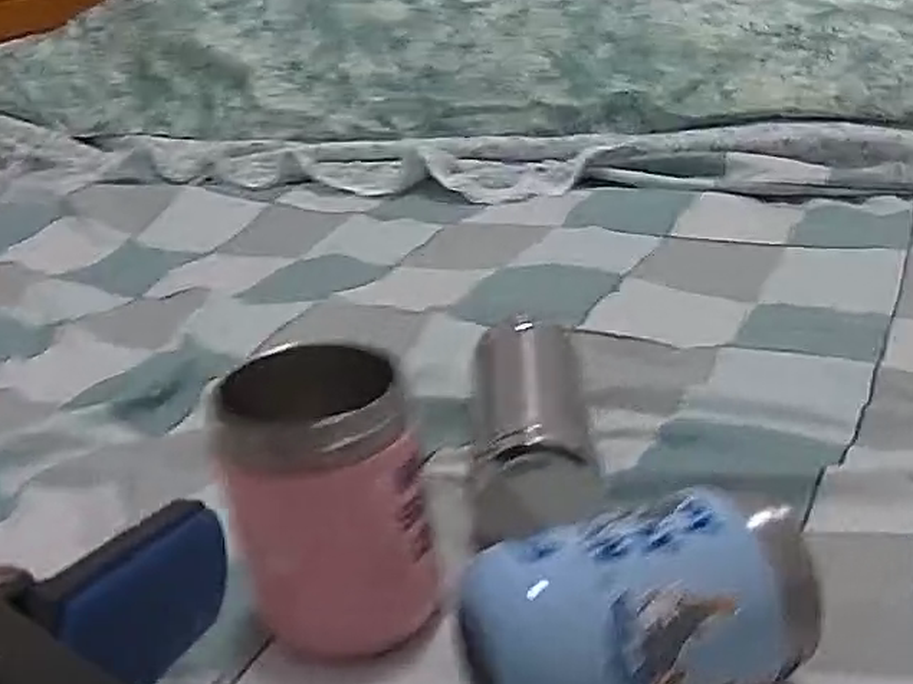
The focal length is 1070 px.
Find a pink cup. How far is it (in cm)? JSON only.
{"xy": [314, 443], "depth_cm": 36.7}
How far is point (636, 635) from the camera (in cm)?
33.0
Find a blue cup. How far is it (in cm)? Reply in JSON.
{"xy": [626, 625], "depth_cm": 33.1}
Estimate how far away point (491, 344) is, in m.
0.59
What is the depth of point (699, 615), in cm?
33.9
